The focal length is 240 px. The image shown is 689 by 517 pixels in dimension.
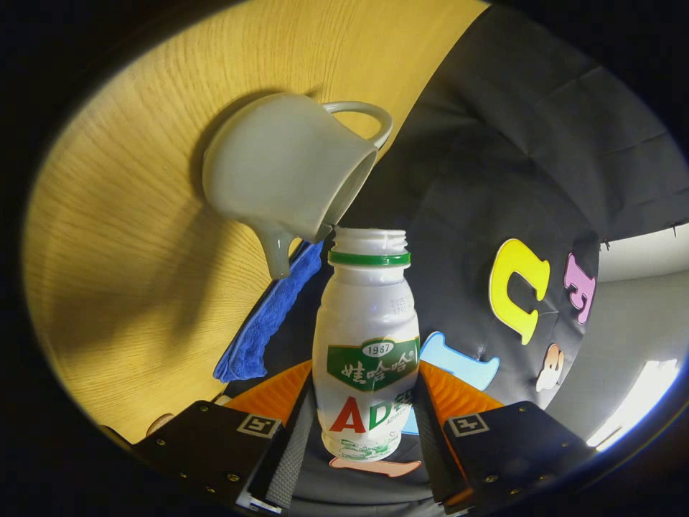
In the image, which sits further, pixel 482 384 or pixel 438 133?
pixel 438 133

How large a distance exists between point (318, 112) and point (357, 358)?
109 mm

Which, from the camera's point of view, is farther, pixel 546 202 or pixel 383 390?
pixel 546 202

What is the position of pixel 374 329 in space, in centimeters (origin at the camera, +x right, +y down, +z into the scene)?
(1.2, 3.3, 8.8)

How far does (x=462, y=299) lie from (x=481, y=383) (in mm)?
299

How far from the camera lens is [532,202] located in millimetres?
602

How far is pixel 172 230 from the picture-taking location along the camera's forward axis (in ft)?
0.251

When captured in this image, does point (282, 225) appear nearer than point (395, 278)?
Yes

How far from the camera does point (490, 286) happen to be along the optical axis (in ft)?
1.703

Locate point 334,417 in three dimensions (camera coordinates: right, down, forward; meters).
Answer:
(-0.008, 0.096, 0.095)

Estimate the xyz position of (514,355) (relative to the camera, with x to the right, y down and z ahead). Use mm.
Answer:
(521, 342, 500)

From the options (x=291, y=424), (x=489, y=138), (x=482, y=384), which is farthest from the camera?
(x=489, y=138)

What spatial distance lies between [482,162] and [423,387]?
0.798 m

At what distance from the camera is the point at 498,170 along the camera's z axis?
0.606m

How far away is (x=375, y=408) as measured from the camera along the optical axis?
0.089 meters

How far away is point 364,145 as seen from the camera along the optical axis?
0.069m

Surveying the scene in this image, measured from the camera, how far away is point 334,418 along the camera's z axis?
0.095 m

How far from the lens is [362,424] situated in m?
0.090

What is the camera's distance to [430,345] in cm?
47.3

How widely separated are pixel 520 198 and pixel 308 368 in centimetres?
85.4

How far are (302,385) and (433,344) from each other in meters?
0.465

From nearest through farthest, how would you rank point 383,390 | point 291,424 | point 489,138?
point 291,424 < point 383,390 < point 489,138

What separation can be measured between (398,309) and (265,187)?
0.241 feet
